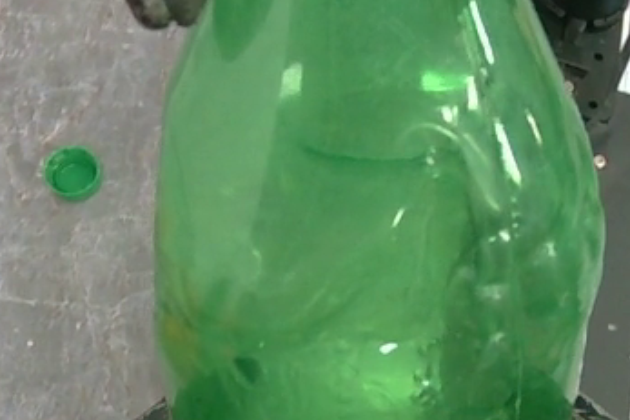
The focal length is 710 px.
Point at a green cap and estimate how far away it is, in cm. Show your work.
Position in the image: (71, 168)
Edges: (44, 174), (100, 174)
Span in pixels = 100 - 44 = 56 px
Real span ≈ 3.1 cm
Distance = focal length × real span / span in pixels = 710 × 3.1 / 56 = 39.3 cm
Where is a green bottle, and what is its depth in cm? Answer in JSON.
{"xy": [378, 231], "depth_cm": 7.8}
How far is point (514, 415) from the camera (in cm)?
9.4
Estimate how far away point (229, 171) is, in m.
0.081
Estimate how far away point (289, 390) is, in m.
0.086
